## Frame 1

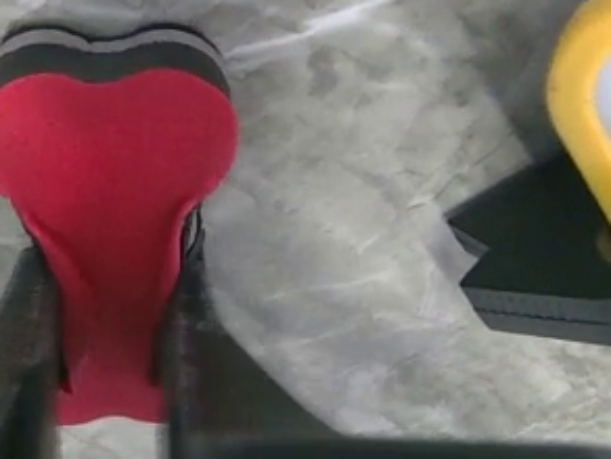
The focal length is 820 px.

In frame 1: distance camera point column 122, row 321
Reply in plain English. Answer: The distance between the lens and point column 122, row 321 is 12.8 cm.
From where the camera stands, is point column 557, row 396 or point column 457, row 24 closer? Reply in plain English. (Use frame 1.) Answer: Between point column 557, row 396 and point column 457, row 24, the one more in the foreground is point column 457, row 24.
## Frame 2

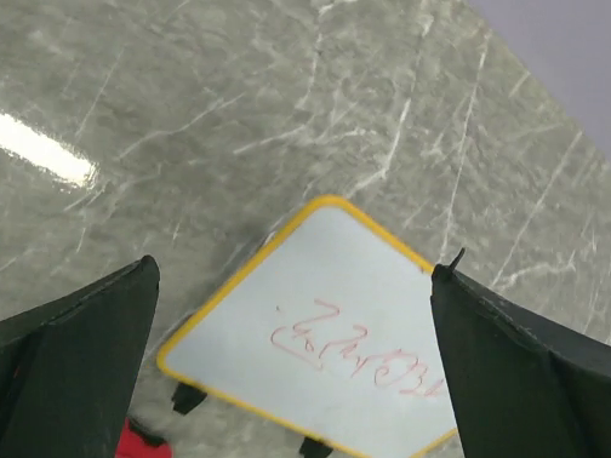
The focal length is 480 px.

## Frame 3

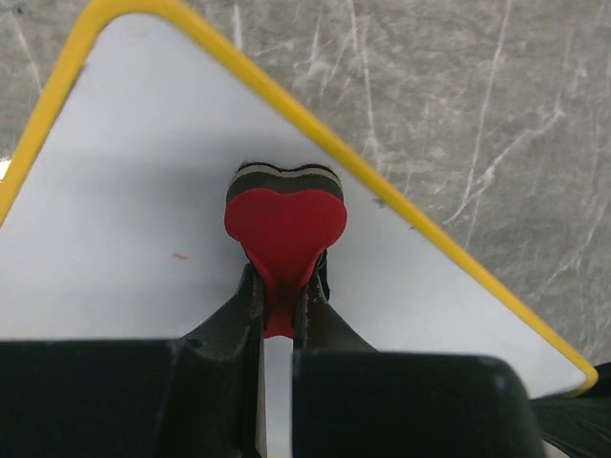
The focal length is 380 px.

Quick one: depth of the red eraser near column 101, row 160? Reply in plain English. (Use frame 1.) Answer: From the lens, the red eraser near column 101, row 160 is about 11.1 cm away.
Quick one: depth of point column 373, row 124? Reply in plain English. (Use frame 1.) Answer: Point column 373, row 124 has a depth from the camera of 14.2 cm.
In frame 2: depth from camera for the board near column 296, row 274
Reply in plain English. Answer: The camera depth at the board near column 296, row 274 is 34.3 cm.
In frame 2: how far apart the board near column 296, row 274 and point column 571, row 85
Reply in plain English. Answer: The distance from the board near column 296, row 274 to point column 571, row 85 is 54.0 cm.
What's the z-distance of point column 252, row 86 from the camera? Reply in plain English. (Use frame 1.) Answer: From the lens, point column 252, row 86 is about 13.3 cm away.
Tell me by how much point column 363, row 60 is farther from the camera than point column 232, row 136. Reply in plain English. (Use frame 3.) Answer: Seen from the camera, point column 363, row 60 lies further off than point column 232, row 136 by about 18.3 cm.
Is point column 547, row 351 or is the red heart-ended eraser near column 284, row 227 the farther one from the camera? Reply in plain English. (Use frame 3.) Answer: Of point column 547, row 351 and the red heart-ended eraser near column 284, row 227, the more distant from the viewpoint is point column 547, row 351.
